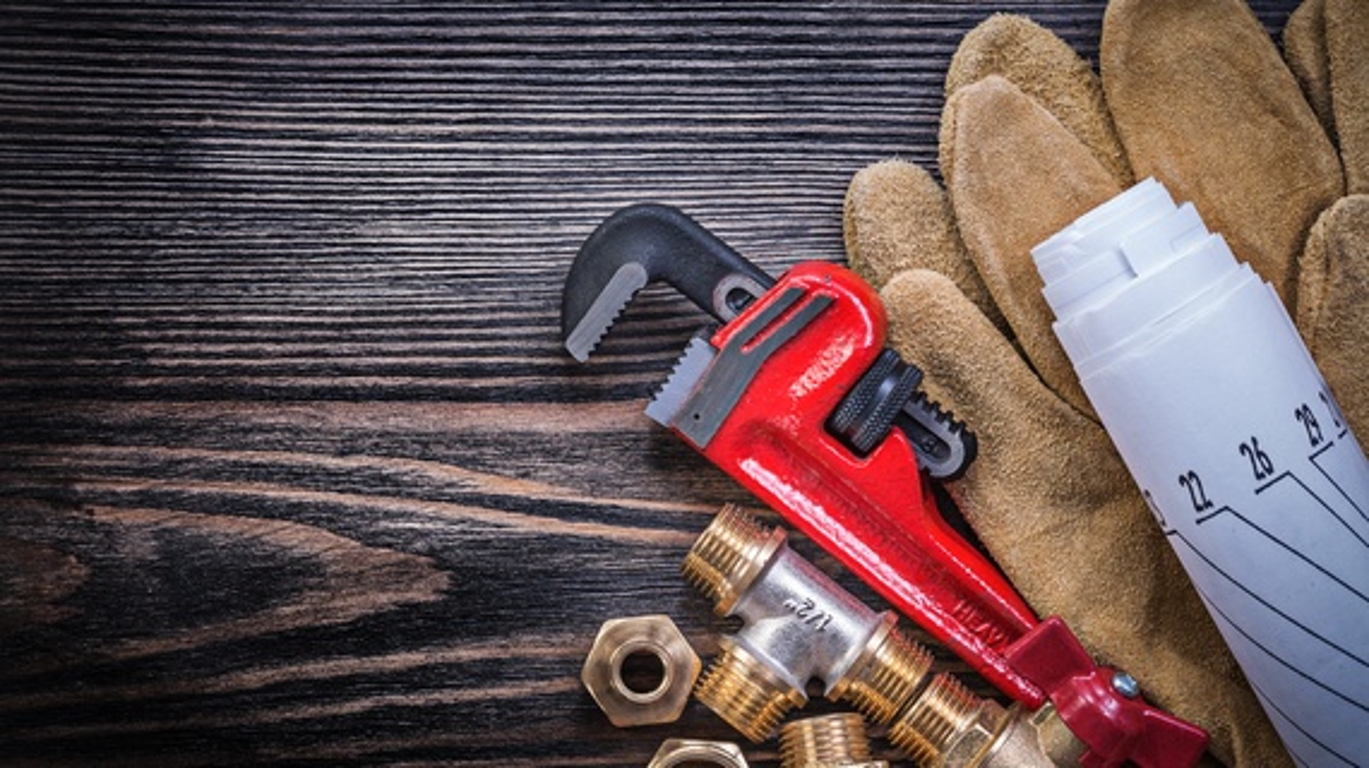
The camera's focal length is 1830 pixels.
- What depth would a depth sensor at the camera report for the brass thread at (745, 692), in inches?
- around 16.8 inches
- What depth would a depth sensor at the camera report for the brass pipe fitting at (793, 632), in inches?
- around 16.9 inches
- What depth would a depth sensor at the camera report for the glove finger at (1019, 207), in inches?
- around 17.0 inches
